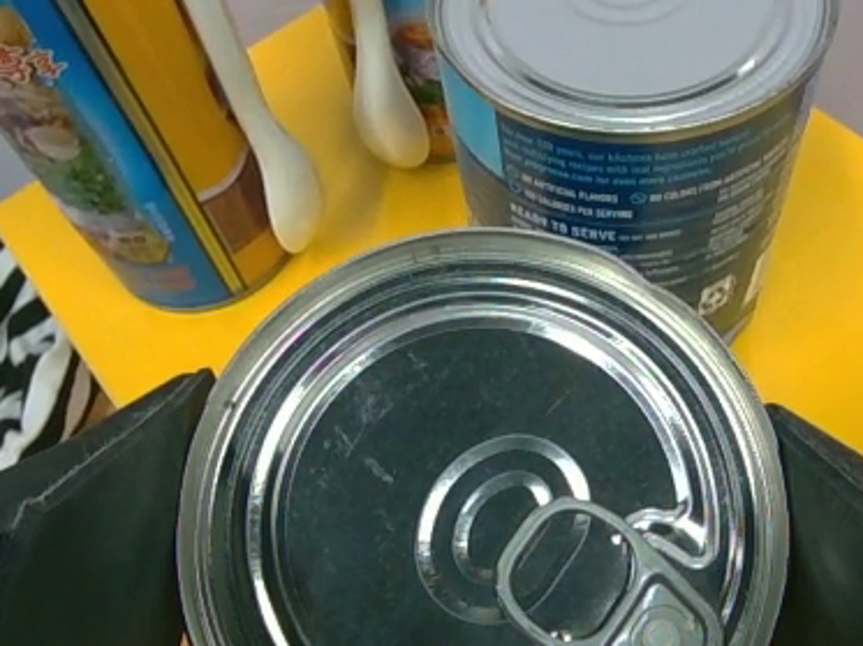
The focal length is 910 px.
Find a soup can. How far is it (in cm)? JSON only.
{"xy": [484, 536], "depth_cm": 11.8}
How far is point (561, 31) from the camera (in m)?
0.19
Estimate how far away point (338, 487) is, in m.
0.12
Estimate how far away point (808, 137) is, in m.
0.30
